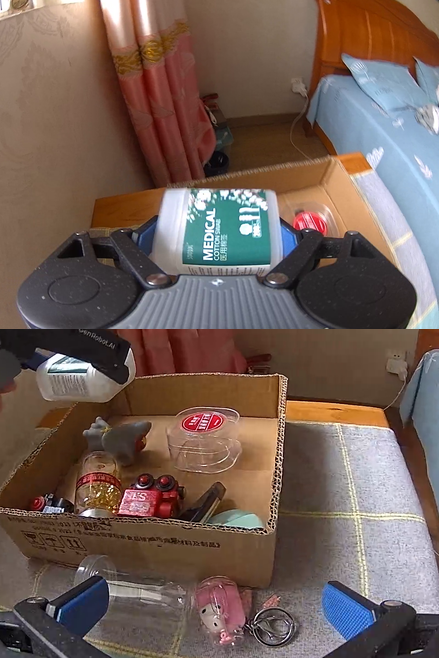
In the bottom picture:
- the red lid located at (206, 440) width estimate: 7 centimetres
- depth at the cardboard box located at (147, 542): 24 centimetres
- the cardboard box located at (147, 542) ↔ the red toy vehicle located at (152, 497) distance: 6 centimetres
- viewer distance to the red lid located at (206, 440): 33 centimetres
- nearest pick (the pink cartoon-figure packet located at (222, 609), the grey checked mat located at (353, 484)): The pink cartoon-figure packet
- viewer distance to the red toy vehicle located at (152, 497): 29 centimetres
